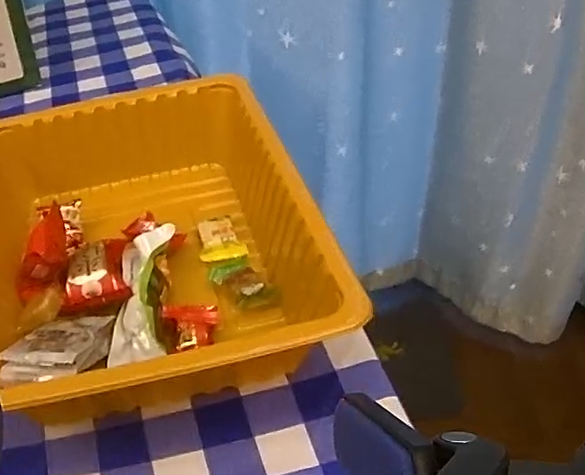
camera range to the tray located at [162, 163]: 20.2 inches.
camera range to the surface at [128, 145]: 19.7 inches.
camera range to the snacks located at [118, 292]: 15.3 inches.
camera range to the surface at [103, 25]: 29.2 inches.
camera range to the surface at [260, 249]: 17.7 inches.
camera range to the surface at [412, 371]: 50.8 inches.
